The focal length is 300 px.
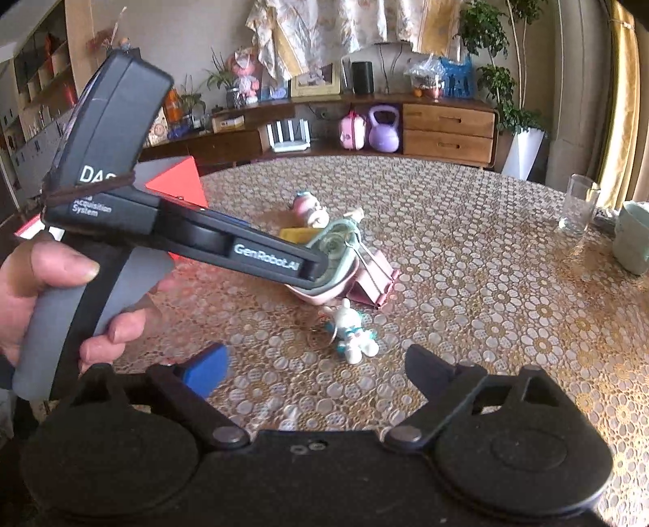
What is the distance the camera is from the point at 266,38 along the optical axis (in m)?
1.406

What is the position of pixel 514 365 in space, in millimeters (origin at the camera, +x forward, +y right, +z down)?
(197, 155, 71)

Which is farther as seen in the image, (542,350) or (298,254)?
(542,350)

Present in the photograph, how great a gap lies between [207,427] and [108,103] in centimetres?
12.4

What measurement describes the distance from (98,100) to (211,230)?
3.13 inches

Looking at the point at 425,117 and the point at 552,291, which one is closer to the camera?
the point at 552,291

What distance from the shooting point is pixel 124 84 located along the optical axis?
8.6 cm

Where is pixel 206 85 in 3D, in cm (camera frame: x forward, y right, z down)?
(181.9, -84.0, -142.3)

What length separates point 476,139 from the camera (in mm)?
1319

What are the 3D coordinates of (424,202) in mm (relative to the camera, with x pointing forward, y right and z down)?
(405, 151, -105)

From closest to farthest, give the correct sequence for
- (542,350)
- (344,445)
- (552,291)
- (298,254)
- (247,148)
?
1. (344,445)
2. (298,254)
3. (542,350)
4. (552,291)
5. (247,148)

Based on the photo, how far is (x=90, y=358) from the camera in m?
0.133

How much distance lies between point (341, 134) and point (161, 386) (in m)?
1.699

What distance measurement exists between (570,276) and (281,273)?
1.074 feet

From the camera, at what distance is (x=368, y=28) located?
125.8cm

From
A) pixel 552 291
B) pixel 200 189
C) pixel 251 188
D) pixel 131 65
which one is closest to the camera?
pixel 131 65

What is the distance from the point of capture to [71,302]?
0.407 feet

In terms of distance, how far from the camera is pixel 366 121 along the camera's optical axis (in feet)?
5.028

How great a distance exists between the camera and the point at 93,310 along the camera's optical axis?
0.136m

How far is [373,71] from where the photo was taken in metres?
1.534

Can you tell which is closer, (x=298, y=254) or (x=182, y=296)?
(x=298, y=254)

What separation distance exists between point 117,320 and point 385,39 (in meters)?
1.799

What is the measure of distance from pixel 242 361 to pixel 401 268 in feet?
0.584
